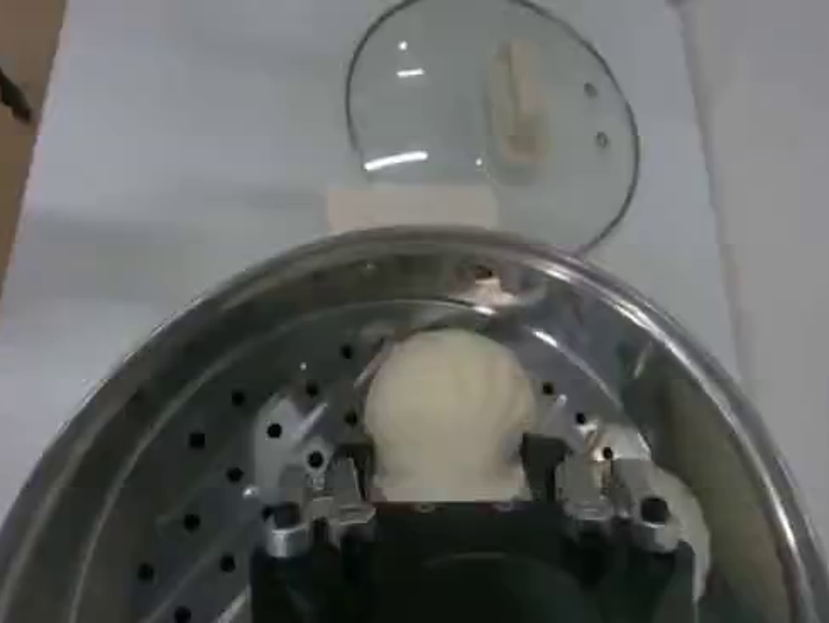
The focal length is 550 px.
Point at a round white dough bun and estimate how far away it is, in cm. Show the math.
Pixel: (452, 403)
Edge pixels: (366, 415), (535, 415)
Apparent span = 535 - 366 = 169 px
Real span ≈ 6.5 cm
Depth = focal length · real span / apparent span = 550 · 6.5 / 169 = 21.2 cm
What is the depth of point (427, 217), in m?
0.46
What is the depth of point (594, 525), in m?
0.13
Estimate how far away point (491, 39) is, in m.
0.55
